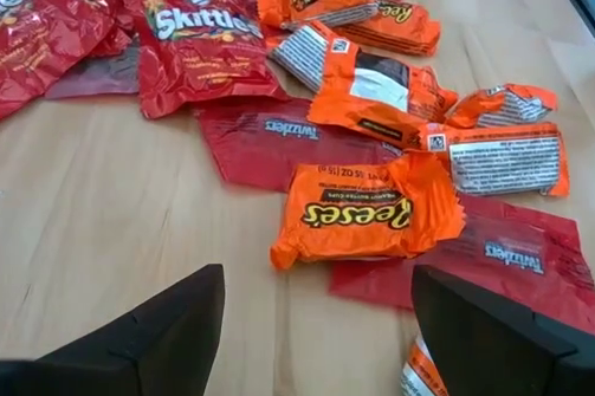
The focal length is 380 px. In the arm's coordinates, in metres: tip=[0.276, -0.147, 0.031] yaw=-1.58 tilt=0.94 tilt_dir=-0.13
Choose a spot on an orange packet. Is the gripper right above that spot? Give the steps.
Orange packet: at (366, 212)
Spot straight below the gripper: (299, 326)
Error right in the image ~ 0.025 m
Error up in the image ~ 0.042 m
Image right, in the arm's axes = (cos(yaw), sin(yaw)) = (cos(-1.58), sin(-1.58)) = (-0.009, -1.000)
Image up, in the arm's axes = (-sin(yaw), cos(yaw)) = (1.000, -0.009)
Move = error right * image right + error up * image up = 0.025 * (-0.009, -1.000) + 0.042 * (1.000, -0.009) = (0.042, -0.025) m
New position = tip + move = (0.276, -0.147) + (0.042, -0.025) = (0.318, -0.172) m
Length of the move = sqrt(0.042**2 + (-0.025)**2) = 0.049 m
Lined up (within 0.02 m)? 0.049 >= 0.02, so no
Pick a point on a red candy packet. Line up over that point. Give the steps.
Red candy packet: at (264, 140)
Spot straight below the gripper: (299, 326)
Error right in the image ~ -0.018 m
Error up in the image ~ 0.083 m
Image right, in the arm's axes = (cos(yaw), sin(yaw)) = (cos(-1.58), sin(-1.58)) = (-0.009, -1.000)
Image up, in the arm's axes = (-sin(yaw), cos(yaw)) = (1.000, -0.009)
Move = error right * image right + error up * image up = -0.018 * (-0.009, -1.000) + 0.083 * (1.000, -0.009) = (0.083, 0.017) m
New position = tip + move = (0.276, -0.147) + (0.083, 0.017) = (0.359, -0.130) m
Length of the move = sqrt(0.083**2 + 0.017**2) = 0.085 m
Lined up before moving (within 0.02 m)? 0.085 >= 0.02, so no
